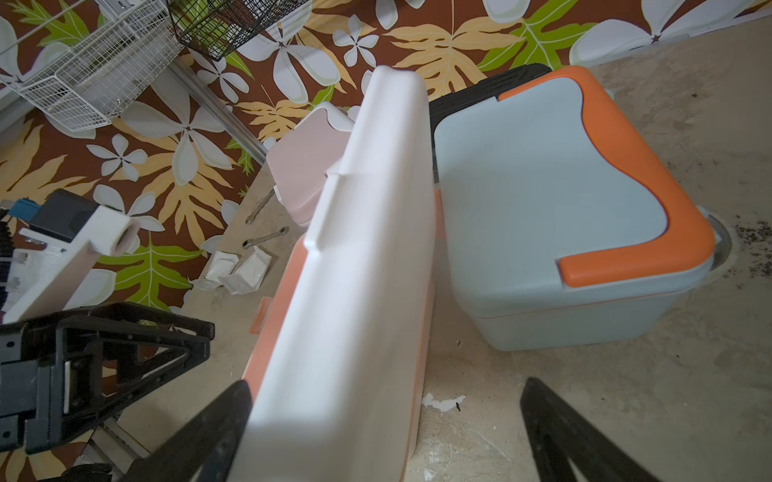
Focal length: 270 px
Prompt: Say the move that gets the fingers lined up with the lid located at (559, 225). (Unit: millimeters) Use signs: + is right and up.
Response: [121, 12]

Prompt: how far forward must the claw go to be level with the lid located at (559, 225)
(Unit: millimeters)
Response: 112

